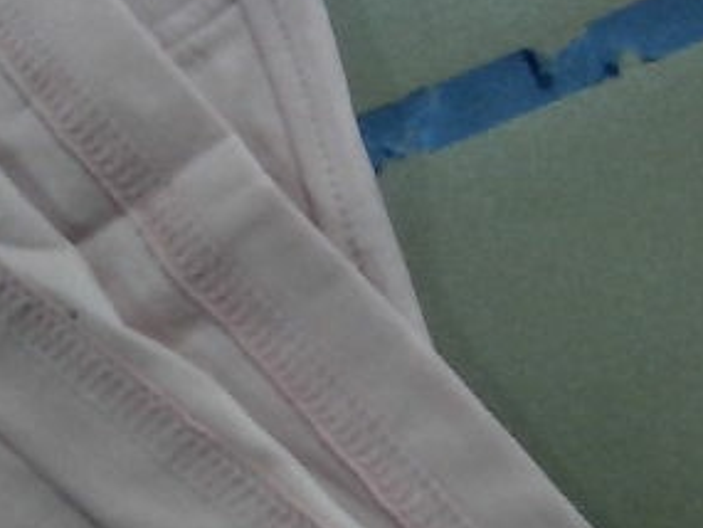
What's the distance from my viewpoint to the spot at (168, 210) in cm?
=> 17.3 cm
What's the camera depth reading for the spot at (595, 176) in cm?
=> 17.3 cm
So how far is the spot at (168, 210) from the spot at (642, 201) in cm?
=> 7.1 cm
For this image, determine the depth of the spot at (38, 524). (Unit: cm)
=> 16.2 cm
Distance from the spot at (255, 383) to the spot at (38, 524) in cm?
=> 3.7 cm
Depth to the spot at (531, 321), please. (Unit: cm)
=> 16.7 cm
